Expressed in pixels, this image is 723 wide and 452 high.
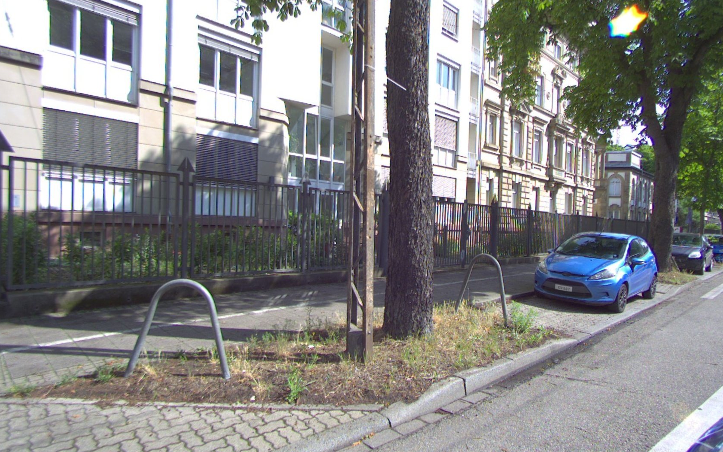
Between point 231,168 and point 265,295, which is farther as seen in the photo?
point 231,168

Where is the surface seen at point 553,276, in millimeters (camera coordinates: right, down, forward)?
(3818, 975, 8426)

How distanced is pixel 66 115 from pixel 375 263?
10689 millimetres

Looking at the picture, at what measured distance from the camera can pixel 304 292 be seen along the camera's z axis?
786 centimetres

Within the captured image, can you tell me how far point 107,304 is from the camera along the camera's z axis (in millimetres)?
6329

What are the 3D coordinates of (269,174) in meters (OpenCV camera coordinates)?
(-3.22, -1.71, 14.97)

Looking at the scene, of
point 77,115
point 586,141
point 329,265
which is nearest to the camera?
point 329,265

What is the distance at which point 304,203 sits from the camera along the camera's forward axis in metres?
8.90

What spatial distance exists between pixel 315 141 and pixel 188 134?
527cm

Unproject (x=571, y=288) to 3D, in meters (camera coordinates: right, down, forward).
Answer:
(4.04, 1.16, 8.15)

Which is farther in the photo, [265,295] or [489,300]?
[489,300]

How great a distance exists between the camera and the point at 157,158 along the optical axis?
12418 mm

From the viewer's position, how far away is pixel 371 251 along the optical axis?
13.6 feet

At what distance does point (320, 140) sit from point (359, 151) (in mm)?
13226

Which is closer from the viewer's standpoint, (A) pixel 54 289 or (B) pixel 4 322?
(B) pixel 4 322

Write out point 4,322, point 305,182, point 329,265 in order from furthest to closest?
1. point 329,265
2. point 305,182
3. point 4,322

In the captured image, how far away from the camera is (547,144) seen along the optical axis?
30.7 meters

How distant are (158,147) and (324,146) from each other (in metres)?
8.99

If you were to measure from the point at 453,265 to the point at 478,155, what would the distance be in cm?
1280

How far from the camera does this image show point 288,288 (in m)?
8.25

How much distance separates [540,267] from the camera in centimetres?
883

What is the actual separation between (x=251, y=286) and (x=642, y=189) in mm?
54564

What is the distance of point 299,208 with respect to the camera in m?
8.81
